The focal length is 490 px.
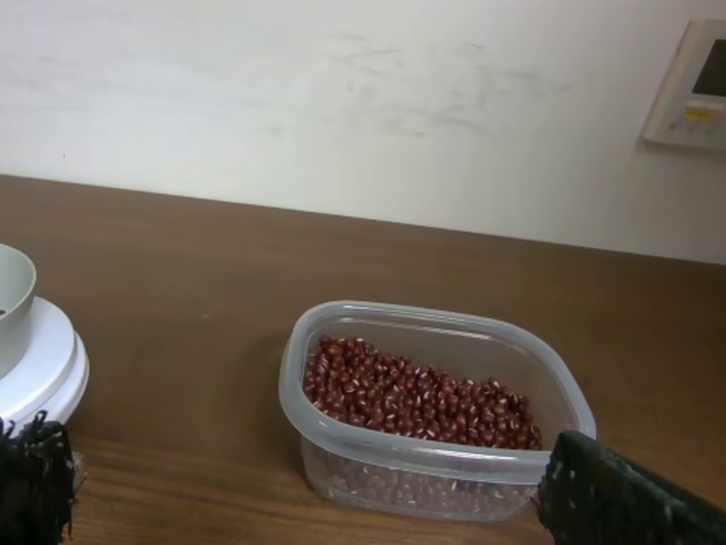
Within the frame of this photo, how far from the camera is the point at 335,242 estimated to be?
1.837 ft

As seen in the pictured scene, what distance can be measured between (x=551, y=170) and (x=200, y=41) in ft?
1.42

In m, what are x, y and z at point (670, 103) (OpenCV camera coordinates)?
(0.328, -0.181, 0.558)

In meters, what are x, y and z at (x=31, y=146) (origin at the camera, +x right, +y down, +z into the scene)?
(-0.418, -0.159, 0.576)

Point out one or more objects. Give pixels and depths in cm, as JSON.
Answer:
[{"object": "tub", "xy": [335, 470], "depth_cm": 25.3}]

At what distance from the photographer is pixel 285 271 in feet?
1.61

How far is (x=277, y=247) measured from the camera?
1.733 feet

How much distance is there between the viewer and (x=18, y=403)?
250 mm

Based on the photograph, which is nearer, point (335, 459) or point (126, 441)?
point (335, 459)

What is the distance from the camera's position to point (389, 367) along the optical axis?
31.6 centimetres

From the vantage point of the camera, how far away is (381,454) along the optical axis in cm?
22.6

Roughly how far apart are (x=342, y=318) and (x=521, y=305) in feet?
0.83

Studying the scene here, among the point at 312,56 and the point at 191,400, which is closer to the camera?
the point at 191,400

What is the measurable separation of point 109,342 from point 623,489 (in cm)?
36.4

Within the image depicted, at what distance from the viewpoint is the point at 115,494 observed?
255 mm

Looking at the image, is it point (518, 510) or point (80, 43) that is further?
point (80, 43)

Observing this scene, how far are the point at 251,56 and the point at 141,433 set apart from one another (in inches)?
16.54

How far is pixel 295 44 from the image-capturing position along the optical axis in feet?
1.75
